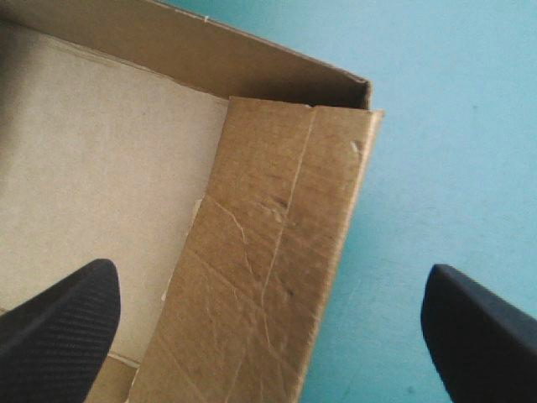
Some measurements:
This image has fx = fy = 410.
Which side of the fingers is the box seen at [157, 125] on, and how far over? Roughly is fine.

left by 3 in

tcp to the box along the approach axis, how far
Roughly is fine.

about 6 in

